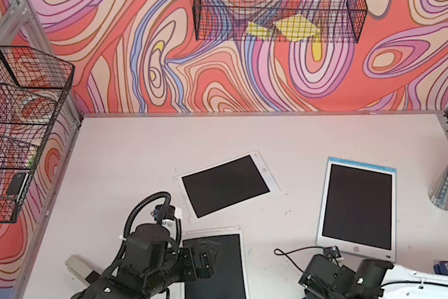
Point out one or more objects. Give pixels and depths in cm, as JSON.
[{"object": "white tablet at back", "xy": [233, 182], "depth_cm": 107.3}, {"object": "yellow sticky notes", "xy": [294, 28], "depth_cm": 93.0}]
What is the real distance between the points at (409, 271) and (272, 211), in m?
0.47
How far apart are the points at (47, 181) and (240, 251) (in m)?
0.59
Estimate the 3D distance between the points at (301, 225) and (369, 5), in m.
0.58
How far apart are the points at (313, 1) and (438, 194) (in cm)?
58.1
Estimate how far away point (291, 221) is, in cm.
100.1
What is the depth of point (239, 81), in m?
1.18
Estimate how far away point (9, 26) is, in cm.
88.6
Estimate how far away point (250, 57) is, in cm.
112.5
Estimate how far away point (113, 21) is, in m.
1.03
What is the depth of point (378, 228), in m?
0.97
